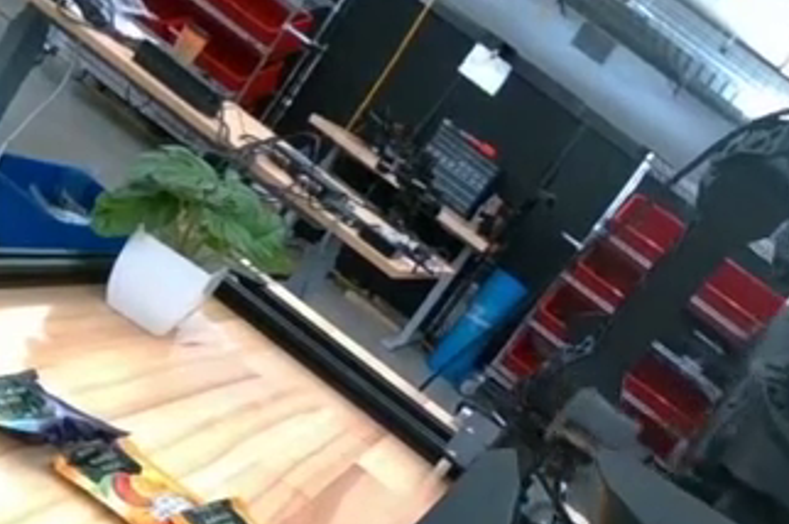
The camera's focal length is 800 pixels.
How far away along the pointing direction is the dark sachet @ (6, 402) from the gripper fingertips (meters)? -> 0.288 m
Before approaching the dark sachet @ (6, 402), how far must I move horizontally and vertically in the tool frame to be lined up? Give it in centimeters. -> 26.6 cm to the left, 11.3 cm down
